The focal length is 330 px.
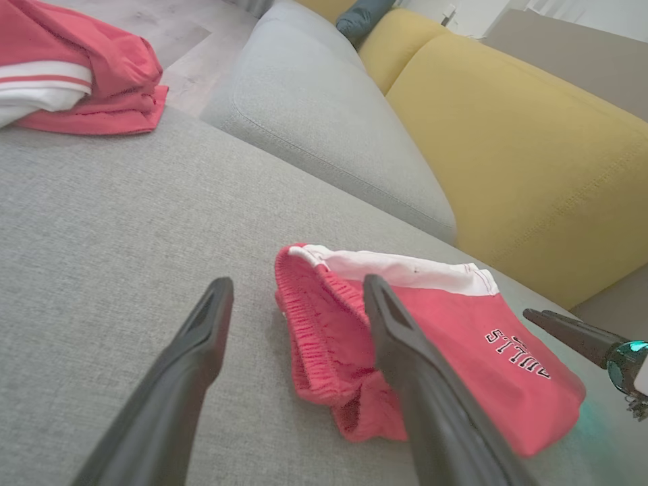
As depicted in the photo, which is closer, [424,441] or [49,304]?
[424,441]

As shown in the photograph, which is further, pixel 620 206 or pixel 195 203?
pixel 620 206

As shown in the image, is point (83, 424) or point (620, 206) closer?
point (83, 424)

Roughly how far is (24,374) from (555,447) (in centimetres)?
37.3

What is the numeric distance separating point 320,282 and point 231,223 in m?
0.103

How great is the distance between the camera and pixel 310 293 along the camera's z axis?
0.189 m

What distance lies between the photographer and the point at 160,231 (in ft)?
0.683

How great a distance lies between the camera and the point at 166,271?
0.190 meters

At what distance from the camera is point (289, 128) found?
56.7 centimetres

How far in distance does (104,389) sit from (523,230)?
731 millimetres

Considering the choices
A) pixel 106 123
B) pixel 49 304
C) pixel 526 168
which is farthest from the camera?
pixel 526 168

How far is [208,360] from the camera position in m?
0.075

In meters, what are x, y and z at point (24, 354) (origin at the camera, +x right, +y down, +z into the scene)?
(-0.128, 0.048, 0.126)

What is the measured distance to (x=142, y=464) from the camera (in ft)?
0.160

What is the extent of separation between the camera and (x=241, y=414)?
15.9cm

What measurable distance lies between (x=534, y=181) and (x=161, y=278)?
72.5cm

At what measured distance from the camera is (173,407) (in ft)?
0.195

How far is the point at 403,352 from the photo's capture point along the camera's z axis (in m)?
0.078

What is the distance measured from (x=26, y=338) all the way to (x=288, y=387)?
5.08 inches

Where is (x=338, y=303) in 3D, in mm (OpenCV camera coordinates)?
(8, 33, 180)

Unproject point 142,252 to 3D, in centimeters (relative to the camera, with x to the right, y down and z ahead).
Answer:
(-11.0, 0.6, 19.0)

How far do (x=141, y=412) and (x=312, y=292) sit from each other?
13.5 centimetres

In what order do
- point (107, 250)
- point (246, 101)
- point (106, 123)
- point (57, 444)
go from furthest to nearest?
point (246, 101) > point (106, 123) > point (107, 250) > point (57, 444)
